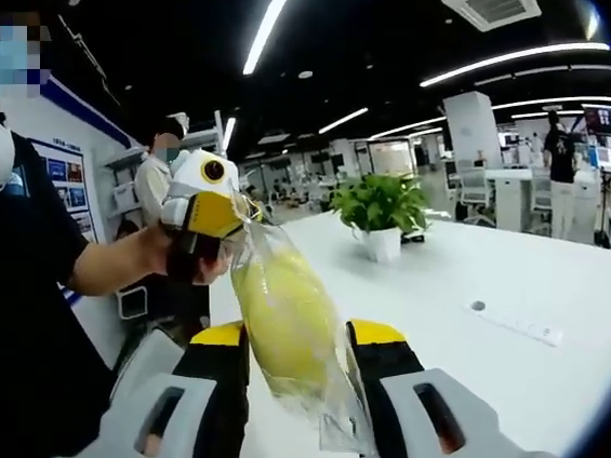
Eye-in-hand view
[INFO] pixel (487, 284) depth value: 47.4 cm
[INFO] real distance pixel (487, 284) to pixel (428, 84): 432.2 cm
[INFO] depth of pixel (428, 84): 318.2 cm
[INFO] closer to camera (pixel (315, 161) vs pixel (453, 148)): Pixel (453, 148)
